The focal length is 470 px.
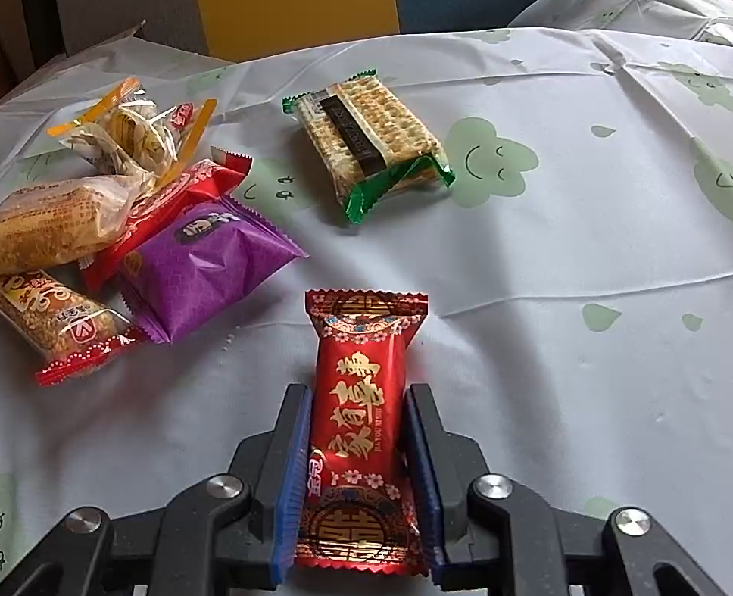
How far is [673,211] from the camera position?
0.16 meters

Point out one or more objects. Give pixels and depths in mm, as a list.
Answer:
- red-and-gold candy packet (360,428): 110 mm
- orange packet (138,135): 223 mm
- red-edged nut bar (57,329): 132 mm
- green-edged cracker pack (375,140): 189 mm
- purple packet (209,269): 146 mm
- white tablecloth (633,314): 133 mm

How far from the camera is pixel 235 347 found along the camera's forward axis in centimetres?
15.2

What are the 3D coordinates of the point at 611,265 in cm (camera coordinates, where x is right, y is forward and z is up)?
(8.7, 14.8, 1.1)

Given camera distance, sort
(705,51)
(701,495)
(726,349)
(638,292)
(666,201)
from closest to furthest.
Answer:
(701,495) → (726,349) → (638,292) → (666,201) → (705,51)

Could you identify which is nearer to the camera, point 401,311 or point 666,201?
point 401,311

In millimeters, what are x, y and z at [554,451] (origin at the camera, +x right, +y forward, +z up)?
(50, 111, -41)

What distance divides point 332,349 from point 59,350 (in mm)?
93

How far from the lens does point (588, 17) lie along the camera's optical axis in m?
0.54

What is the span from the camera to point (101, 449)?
0.13 meters

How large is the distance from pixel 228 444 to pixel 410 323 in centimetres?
6.4

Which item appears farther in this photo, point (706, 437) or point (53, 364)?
point (53, 364)

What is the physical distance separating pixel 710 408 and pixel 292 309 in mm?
140

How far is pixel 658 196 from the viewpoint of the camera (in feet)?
0.54

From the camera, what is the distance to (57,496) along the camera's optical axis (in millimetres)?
119

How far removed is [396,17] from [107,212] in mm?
746

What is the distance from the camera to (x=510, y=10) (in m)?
0.68

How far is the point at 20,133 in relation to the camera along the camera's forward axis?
1.179 feet
